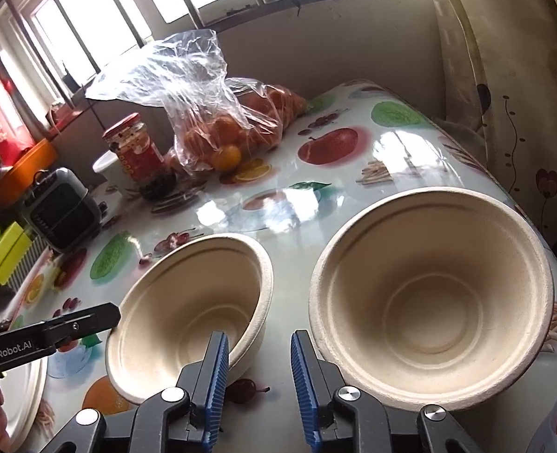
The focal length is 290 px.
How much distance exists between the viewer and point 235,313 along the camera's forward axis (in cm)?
20.1

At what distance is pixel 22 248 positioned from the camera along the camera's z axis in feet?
1.63

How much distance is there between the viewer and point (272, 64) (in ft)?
1.75

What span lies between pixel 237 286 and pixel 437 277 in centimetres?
13.9

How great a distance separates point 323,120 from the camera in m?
0.43

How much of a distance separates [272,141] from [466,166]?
25.5 centimetres

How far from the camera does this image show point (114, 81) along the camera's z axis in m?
0.39

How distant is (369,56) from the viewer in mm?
507

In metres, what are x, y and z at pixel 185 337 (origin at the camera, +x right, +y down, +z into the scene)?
(-0.071, 0.084, 0.198)

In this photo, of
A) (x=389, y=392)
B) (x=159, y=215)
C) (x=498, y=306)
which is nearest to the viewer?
(x=389, y=392)

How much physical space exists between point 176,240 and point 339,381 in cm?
27.3

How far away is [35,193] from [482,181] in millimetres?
602

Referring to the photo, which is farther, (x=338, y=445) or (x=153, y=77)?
(x=153, y=77)

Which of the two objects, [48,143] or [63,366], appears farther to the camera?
[48,143]

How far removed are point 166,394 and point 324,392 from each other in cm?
4.8

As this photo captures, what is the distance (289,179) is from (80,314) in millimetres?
256

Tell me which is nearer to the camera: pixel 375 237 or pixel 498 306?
pixel 498 306

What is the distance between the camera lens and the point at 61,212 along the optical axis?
38.2cm

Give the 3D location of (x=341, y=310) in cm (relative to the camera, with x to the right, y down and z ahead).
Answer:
(3.5, 4.6, 15.1)

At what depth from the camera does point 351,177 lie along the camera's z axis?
29.1 centimetres

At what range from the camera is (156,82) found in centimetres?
39.4

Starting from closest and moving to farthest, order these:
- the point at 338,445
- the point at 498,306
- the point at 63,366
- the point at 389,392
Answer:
the point at 338,445 → the point at 389,392 → the point at 498,306 → the point at 63,366

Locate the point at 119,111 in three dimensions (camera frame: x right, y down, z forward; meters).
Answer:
(-0.394, -0.310, 0.610)
